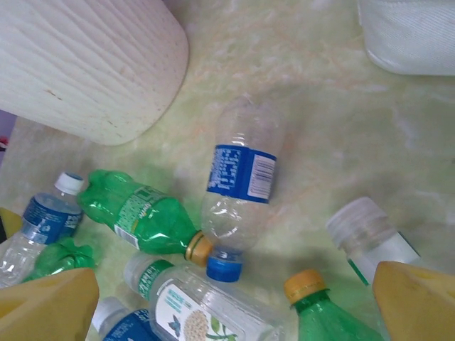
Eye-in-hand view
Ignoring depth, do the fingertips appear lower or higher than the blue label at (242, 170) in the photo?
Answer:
lower
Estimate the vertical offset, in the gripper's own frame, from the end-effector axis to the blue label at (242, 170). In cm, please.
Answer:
2.0 centimeters down
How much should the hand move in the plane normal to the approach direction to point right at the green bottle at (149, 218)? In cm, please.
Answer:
7.7 centimeters to the left and 7.7 centimeters down
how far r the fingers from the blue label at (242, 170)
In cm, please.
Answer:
13.5 centimeters
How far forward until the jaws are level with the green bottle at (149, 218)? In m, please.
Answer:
0.147 meters
